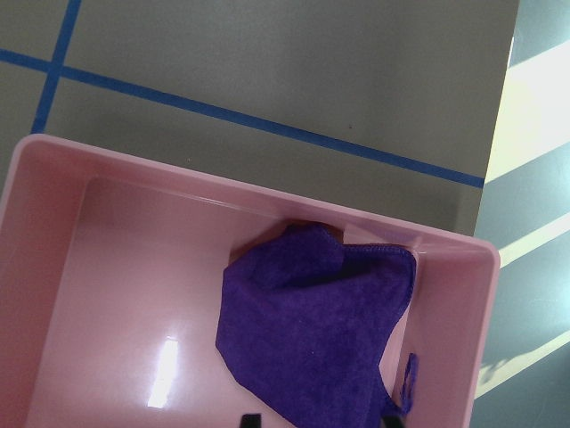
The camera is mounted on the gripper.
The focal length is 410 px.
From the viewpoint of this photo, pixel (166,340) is 35.2 cm away.
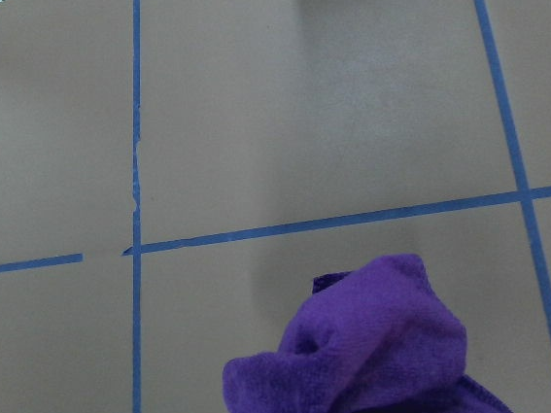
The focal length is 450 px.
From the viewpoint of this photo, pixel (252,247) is 47.5 cm away.
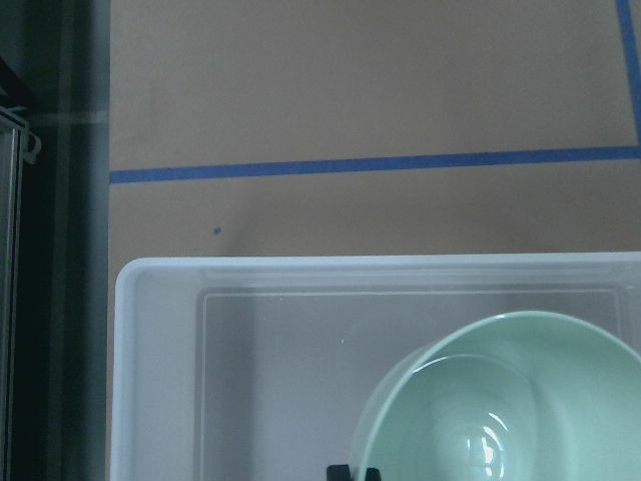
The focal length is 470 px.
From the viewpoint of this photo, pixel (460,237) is 33.8 cm away.
